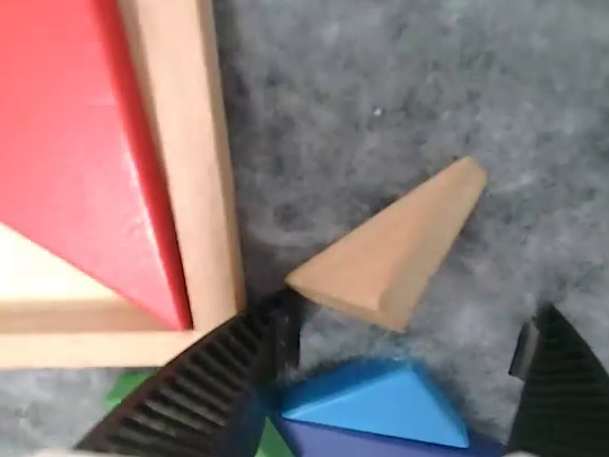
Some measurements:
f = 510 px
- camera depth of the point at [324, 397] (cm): 11.9
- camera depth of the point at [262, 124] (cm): 9.6
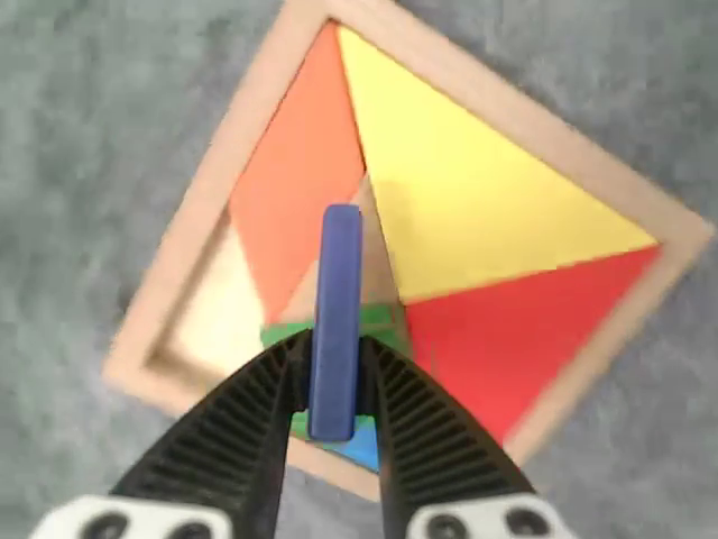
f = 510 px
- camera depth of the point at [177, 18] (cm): 12.1
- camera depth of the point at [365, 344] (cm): 12.2
